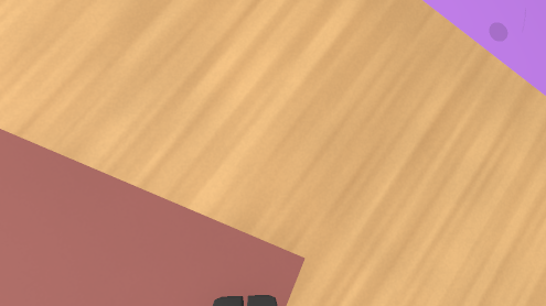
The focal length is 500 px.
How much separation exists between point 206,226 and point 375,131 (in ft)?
0.174

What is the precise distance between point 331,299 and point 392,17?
0.269 ft

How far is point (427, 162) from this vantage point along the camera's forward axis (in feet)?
0.457

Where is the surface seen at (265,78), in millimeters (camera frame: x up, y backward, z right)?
(20, -137, -2)

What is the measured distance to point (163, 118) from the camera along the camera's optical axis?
0.132 m

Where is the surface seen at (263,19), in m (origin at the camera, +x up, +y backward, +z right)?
(0.037, -0.140, -0.003)

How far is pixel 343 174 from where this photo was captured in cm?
13.6

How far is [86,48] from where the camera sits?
5.23 inches

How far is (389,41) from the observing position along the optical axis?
5.67 inches

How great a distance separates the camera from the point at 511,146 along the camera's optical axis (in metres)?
0.143

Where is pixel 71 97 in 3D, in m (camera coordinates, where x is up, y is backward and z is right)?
(0.014, -0.130, -0.051)

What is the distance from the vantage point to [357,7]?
0.475 feet

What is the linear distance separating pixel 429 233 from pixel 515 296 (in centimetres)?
3.0

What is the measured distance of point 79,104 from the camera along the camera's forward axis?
0.130 meters

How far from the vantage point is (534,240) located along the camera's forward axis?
13.9 cm
